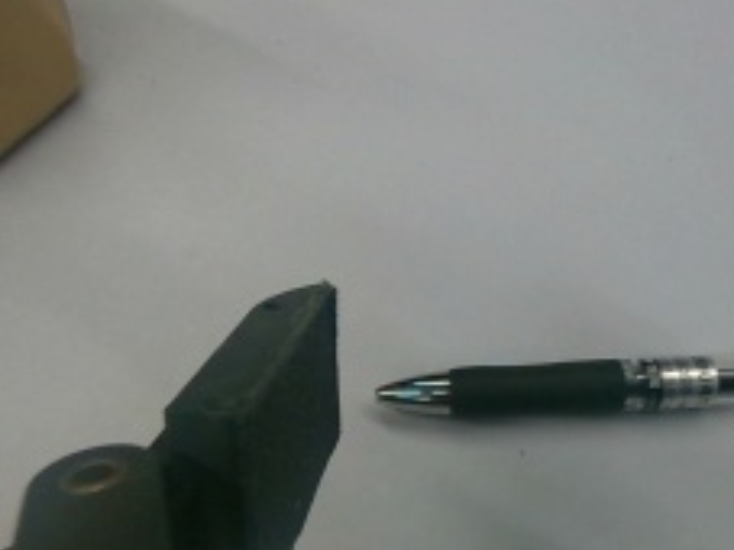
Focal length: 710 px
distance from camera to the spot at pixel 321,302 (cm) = 9.7
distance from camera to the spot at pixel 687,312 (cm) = 16.4
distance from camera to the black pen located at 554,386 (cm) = 14.6
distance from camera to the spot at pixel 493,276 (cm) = 17.5
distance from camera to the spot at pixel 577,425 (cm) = 15.1
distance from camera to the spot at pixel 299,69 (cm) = 21.9
